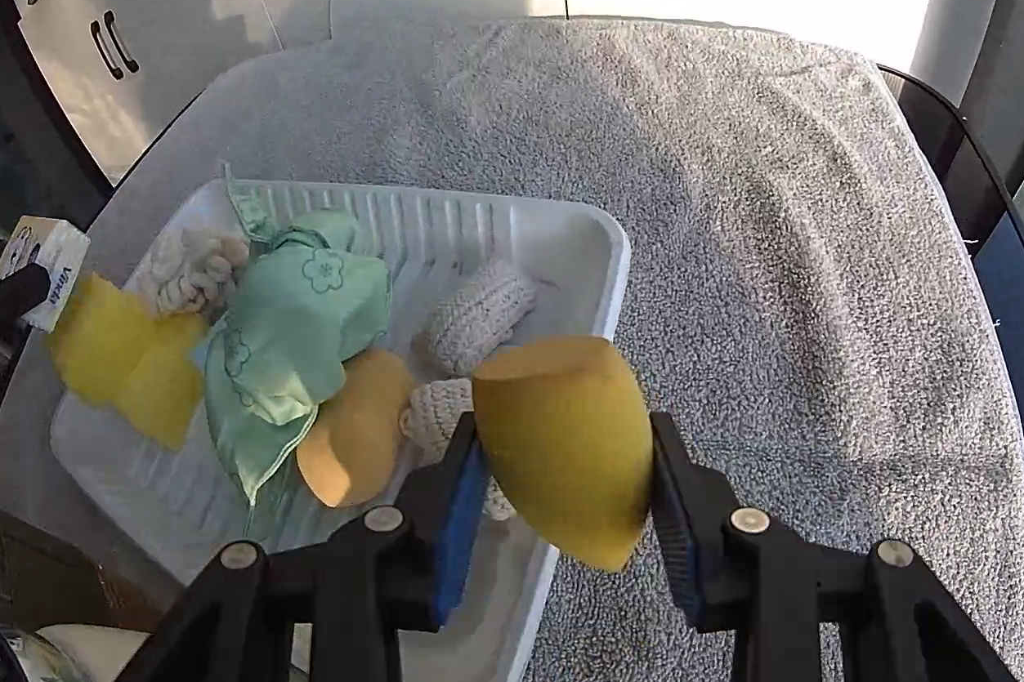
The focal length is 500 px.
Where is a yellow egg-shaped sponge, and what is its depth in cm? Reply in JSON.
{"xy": [567, 444], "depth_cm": 9.3}
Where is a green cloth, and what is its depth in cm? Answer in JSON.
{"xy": [293, 338], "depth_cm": 13.0}
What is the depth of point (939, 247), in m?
0.213
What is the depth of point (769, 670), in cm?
4.5
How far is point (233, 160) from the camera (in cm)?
32.0
